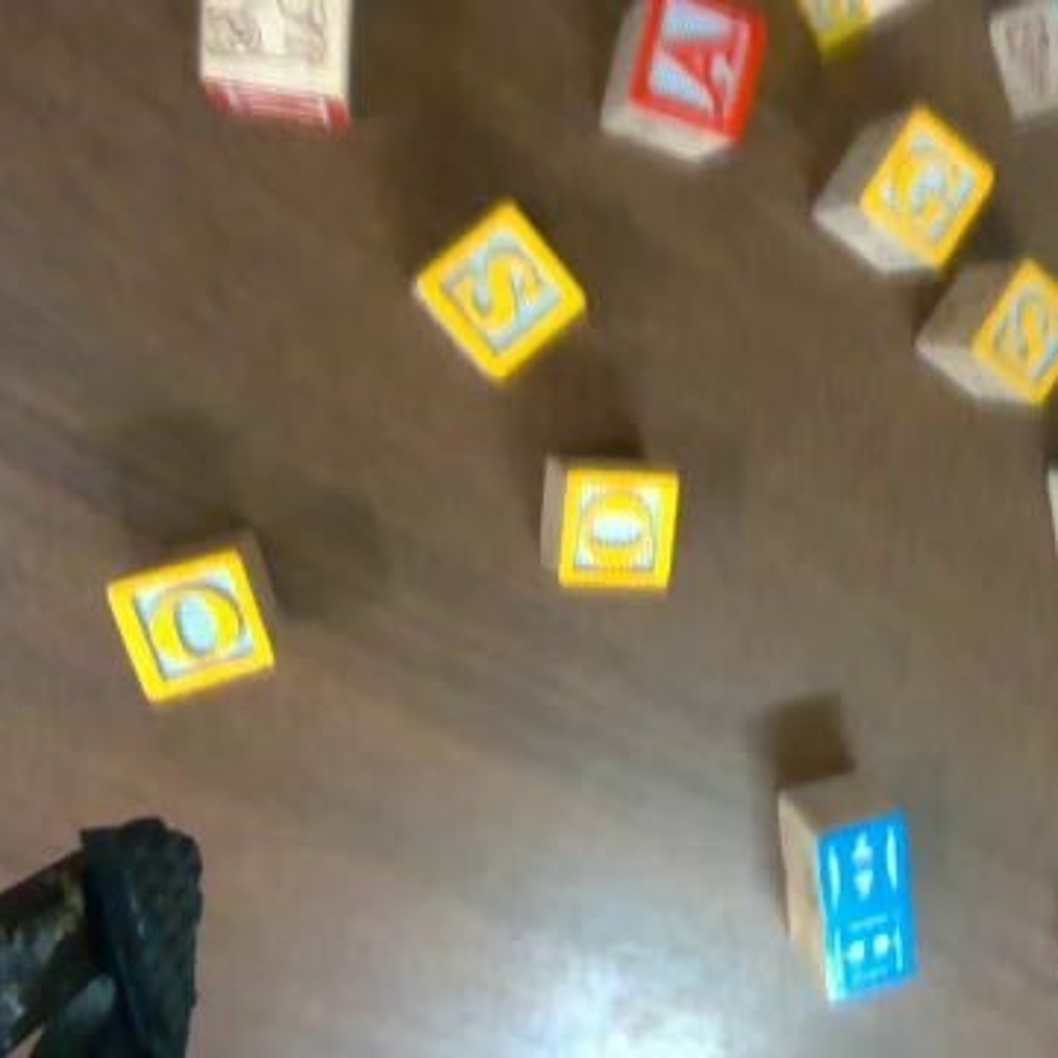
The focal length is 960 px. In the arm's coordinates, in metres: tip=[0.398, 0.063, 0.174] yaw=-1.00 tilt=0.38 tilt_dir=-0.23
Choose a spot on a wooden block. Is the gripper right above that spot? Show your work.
Wooden block: at (909, 186)
Where the gripper would land: (467, 523)
Gap right in the image ≈ 0.116 m
Gap up in the image ≈ 0.093 m
Image right, in the arm's axes = (cos(yaw), sin(yaw)) = (cos(-1.00), sin(-1.00)) = (0.540, -0.841)
Image up, in the arm's axes = (-sin(yaw), cos(yaw)) = (0.841, 0.540)
Move = gap right · image right + gap up · image up = 0.116 · (0.540, -0.841) + 0.093 · (0.841, 0.540) = (0.141, -0.047) m
Goal = tip + move = (0.398, 0.063) + (0.141, -0.047) = (0.539, 0.016) m
Length of the move = √(0.141² + (-0.047)²) = 0.149 m
Lined up (within 0.02 m)? 0.149 ≥ 0.02, so no
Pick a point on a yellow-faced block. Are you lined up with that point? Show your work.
Yellow-faced block: at (186, 606)
Where the gripper would land: (467, 523)
Gap right in the image ≈ -0.069 m
Gap up in the image ≈ -0.011 m
Image right, in the arm's axes = (cos(yaw), sin(yaw)) = (cos(-1.00), sin(-1.00)) = (0.540, -0.841)
Image up, in the arm's axes = (-sin(yaw), cos(yaw)) = (0.841, 0.540)
Move = gap right · image right + gap up · image up = -0.069 · (0.540, -0.841) + (-0.011) · (0.841, 0.540) = (-0.047, 0.052) m
Goal = tip + move = (0.398, 0.063) + (-0.047, 0.052) = (0.351, 0.115) m
Length of the move = √((-0.047)² + 0.052²) = 0.070 m
Lined up (within 0.02 m)? 0.070 ≥ 0.02, so no
